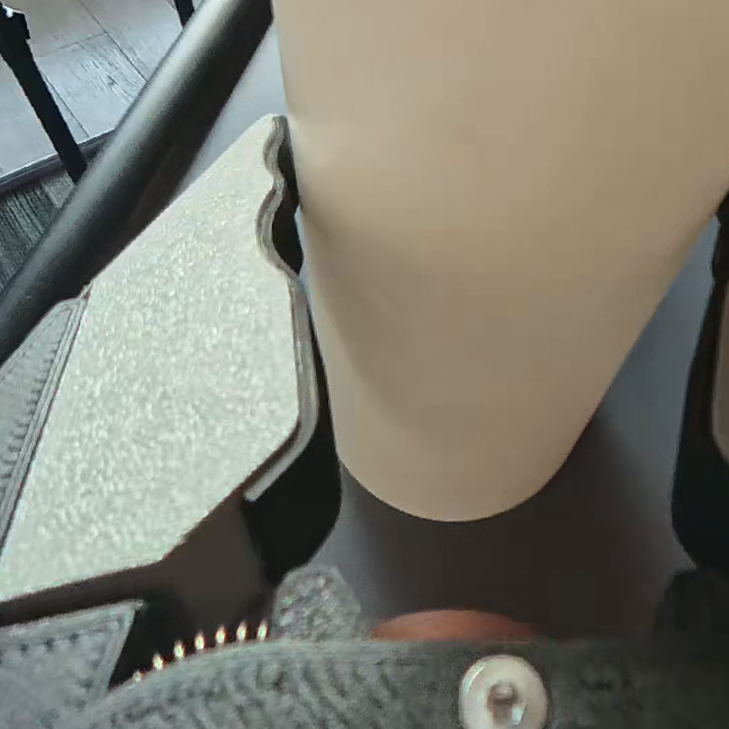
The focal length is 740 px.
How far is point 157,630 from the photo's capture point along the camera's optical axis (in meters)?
0.07

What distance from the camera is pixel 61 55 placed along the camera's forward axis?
5.701ft

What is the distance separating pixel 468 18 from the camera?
0.07m

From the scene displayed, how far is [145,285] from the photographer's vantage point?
0.10 metres

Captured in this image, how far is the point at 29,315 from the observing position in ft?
0.74

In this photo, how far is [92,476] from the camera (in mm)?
79

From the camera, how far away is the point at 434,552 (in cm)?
20.0

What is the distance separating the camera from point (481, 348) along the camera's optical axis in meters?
0.12

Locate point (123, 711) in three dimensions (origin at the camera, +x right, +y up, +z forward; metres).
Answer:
(-0.014, -0.021, 0.061)

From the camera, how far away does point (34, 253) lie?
23.4 centimetres

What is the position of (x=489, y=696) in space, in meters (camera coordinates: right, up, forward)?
(0.010, -0.022, 0.058)
